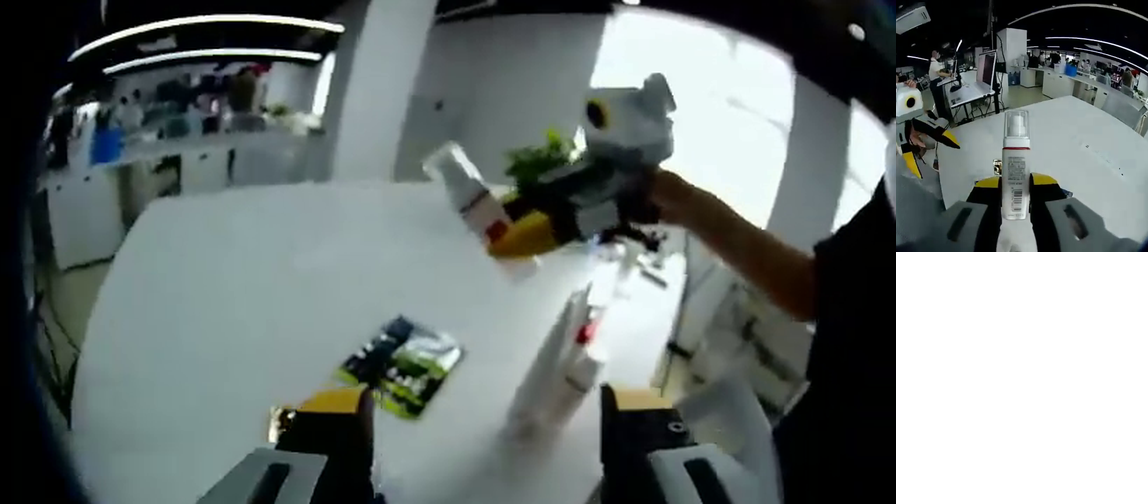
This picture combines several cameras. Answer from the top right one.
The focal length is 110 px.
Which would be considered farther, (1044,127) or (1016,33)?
(1016,33)

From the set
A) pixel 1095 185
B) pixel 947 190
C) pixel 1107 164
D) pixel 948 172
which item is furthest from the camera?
pixel 1107 164

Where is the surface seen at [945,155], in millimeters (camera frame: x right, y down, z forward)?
(-320, 123, 370)

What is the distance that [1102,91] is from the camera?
1.632m

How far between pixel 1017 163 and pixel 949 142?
19.0cm

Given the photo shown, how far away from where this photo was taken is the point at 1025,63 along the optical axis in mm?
3305

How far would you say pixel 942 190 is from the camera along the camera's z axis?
0.796ft

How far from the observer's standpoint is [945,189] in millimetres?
249

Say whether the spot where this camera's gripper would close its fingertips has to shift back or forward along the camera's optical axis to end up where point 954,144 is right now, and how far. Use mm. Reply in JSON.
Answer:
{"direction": "forward", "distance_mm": 87}

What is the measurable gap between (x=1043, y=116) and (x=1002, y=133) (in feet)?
0.900

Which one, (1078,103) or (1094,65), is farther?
(1094,65)

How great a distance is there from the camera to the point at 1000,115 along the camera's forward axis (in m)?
0.638

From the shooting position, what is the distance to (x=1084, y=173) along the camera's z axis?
0.327 metres

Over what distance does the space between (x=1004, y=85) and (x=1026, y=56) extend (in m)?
1.950

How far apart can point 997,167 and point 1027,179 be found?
0.280 m

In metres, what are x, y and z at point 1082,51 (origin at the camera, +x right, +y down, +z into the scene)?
(2.793, -3.401, 3.636)

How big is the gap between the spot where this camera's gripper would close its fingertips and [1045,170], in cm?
25.0

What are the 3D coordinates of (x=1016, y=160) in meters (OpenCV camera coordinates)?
(-0.005, 0.033, 0.102)

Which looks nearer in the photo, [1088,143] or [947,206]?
[947,206]

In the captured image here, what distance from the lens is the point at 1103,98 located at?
5.365 ft

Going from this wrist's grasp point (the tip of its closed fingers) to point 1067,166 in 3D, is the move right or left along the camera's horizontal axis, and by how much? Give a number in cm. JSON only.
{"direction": "right", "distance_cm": 15.9}

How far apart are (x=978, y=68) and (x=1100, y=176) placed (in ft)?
3.234

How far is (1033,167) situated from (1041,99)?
2.582 m

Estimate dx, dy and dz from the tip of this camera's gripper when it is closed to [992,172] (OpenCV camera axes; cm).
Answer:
(-10.3, 9.9, 20.6)

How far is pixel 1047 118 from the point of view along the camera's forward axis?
2.047 feet

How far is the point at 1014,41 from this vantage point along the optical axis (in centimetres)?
337.4

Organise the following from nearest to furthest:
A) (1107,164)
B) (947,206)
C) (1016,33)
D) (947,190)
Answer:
1. (947,206)
2. (947,190)
3. (1107,164)
4. (1016,33)
